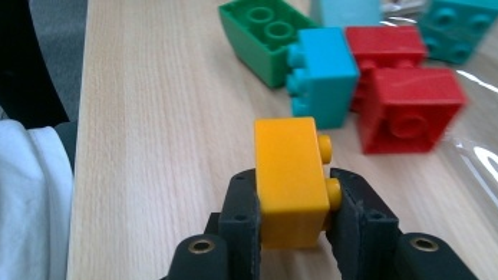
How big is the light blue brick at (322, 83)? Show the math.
Physical size ≈ 4.3 cm
Opposite edges: (322, 28), (322, 128)
Apparent size = 128 − 28 = 100 px
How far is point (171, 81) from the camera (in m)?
0.17
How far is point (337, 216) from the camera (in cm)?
8.6
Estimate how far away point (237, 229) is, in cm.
7.1
